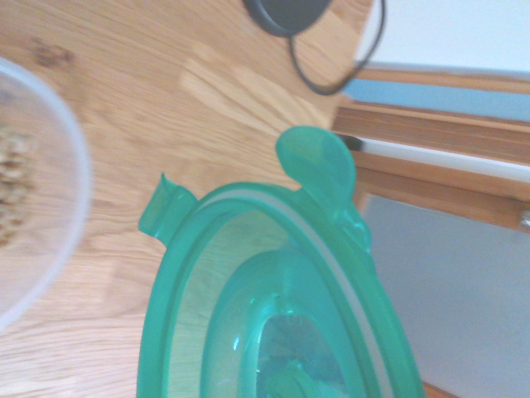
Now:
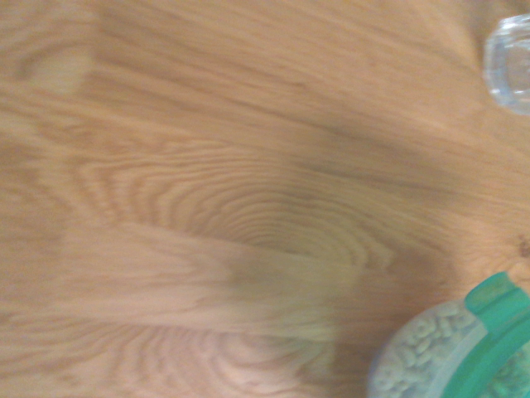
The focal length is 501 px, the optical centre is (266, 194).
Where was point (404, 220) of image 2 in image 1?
out of view
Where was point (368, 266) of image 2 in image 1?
out of view
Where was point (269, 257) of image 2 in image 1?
out of view
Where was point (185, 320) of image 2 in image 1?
out of view
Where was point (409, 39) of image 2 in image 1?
out of view
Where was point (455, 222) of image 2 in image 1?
out of view
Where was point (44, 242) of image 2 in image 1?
out of view
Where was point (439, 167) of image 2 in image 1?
out of view
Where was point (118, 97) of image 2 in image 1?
out of view
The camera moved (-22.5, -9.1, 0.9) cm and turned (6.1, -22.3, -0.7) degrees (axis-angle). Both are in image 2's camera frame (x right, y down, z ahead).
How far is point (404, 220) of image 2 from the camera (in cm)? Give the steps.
In image 1: out of view, so can't triangulate
Depth by eye ≈ 33.5 cm
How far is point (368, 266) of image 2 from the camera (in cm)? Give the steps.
In image 1: out of view, so can't triangulate
Depth by eye ≈ 32.6 cm
